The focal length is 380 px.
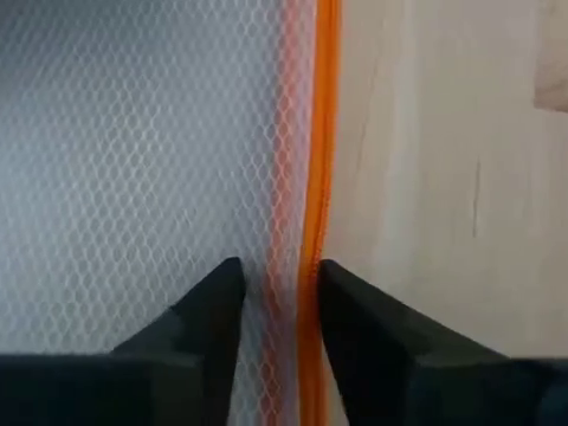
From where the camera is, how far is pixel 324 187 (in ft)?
0.356

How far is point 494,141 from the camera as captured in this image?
123 mm

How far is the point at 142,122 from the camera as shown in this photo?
0.357 feet

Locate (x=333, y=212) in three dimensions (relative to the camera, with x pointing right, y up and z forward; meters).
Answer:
(0.014, 0.000, 0.112)

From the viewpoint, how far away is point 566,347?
11.6 cm

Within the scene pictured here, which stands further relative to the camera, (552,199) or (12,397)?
(552,199)

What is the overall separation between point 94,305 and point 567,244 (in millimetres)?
136

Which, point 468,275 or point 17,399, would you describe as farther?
point 468,275

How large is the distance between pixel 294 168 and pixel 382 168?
0.027 metres

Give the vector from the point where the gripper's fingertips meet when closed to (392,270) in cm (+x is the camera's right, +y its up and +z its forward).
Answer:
(3.1, 0.3, 0.2)

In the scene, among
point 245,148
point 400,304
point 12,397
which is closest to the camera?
point 12,397

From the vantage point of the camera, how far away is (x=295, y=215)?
0.347 feet

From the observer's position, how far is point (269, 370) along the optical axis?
0.100m

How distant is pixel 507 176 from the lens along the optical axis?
0.395 ft

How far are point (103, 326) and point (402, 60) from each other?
4.70 inches

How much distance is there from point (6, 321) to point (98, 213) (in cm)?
3.9

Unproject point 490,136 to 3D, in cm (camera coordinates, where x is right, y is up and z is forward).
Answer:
(6.2, 2.3, 12.3)

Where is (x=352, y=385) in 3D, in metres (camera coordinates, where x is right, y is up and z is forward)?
(0.014, -0.036, 0.082)

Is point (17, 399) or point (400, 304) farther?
point (400, 304)

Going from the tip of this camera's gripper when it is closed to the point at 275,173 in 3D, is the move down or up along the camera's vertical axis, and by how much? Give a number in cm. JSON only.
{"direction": "up", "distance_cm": 3.0}

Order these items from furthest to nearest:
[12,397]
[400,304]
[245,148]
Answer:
[245,148]
[400,304]
[12,397]

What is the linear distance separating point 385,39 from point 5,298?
13.8 centimetres

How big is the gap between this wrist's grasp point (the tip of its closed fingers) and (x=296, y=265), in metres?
0.008

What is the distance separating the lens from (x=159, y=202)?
10.6 centimetres

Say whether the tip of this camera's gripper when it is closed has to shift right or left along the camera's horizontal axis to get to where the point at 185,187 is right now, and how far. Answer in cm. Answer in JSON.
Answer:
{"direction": "left", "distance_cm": 2.7}

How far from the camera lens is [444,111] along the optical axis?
0.402 ft

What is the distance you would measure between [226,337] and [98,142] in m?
0.070
